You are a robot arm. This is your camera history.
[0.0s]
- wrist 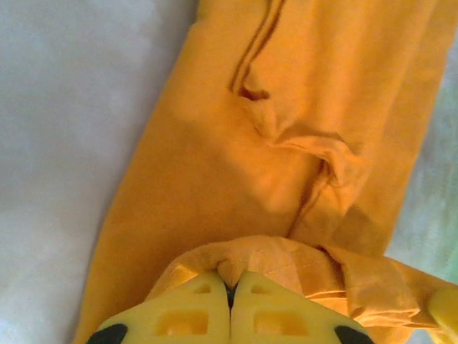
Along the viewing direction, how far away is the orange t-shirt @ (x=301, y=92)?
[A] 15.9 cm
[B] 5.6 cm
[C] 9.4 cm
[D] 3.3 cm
[A] 15.9 cm
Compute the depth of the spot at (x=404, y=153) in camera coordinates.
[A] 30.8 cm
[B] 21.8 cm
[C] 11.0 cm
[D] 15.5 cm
[B] 21.8 cm
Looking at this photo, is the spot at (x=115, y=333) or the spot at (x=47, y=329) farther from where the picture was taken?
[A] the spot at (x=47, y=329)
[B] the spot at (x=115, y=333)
[A] the spot at (x=47, y=329)
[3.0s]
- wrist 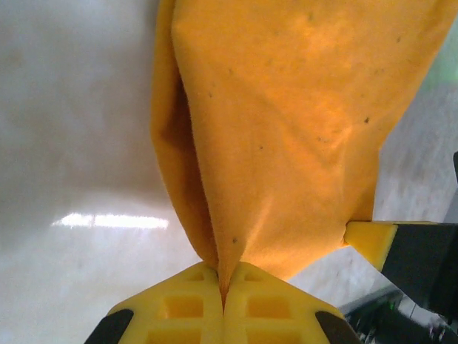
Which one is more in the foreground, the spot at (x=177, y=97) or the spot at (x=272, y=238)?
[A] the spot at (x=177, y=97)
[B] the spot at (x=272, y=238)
[A] the spot at (x=177, y=97)
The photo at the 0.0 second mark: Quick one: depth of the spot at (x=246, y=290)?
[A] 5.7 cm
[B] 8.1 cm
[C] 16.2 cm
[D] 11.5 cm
[B] 8.1 cm
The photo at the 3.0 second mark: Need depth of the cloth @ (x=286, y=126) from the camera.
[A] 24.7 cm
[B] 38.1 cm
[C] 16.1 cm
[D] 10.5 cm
[C] 16.1 cm
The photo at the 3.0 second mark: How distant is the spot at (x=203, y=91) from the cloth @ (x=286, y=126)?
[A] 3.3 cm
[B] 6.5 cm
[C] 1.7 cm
[B] 6.5 cm
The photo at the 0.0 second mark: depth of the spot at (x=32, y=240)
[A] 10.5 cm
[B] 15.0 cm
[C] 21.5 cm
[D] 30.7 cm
[A] 10.5 cm
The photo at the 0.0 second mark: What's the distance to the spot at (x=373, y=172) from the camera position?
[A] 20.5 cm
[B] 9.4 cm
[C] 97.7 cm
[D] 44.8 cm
[A] 20.5 cm
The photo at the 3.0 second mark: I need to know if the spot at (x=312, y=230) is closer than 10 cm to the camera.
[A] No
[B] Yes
[A] No
